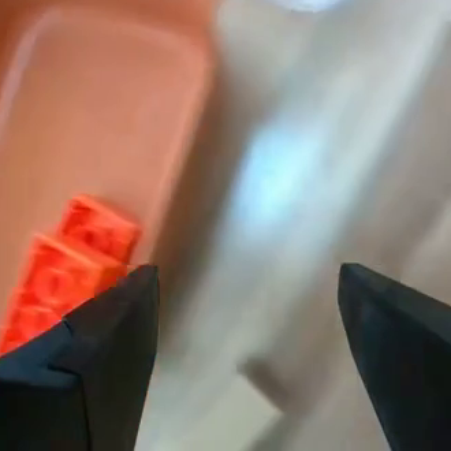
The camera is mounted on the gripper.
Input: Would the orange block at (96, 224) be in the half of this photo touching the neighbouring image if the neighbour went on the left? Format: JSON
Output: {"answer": "yes"}
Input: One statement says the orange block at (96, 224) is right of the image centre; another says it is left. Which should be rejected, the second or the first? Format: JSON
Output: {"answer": "the first"}
